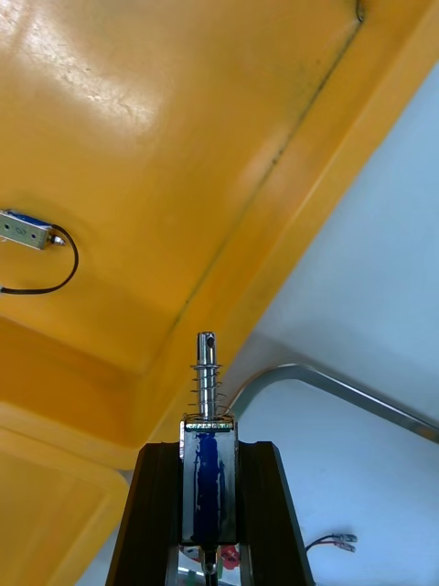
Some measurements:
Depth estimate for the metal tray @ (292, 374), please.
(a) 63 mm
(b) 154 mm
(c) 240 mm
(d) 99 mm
(c) 240 mm
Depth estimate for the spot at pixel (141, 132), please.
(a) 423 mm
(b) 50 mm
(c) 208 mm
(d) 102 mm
(c) 208 mm
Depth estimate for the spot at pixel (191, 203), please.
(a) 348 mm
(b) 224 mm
(b) 224 mm
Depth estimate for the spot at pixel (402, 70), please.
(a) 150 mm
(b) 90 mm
(a) 150 mm
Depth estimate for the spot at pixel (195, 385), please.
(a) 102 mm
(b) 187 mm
(b) 187 mm
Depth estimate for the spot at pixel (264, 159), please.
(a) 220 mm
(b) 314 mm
(a) 220 mm
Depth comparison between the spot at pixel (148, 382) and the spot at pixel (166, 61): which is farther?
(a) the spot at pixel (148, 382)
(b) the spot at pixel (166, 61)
(a) the spot at pixel (148, 382)
